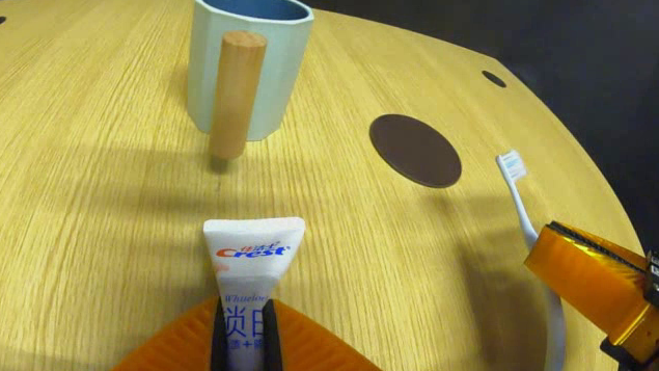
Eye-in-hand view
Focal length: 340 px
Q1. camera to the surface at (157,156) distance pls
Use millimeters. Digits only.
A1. 195

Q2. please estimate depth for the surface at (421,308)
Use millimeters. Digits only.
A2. 188

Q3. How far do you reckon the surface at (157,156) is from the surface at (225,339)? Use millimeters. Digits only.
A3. 144

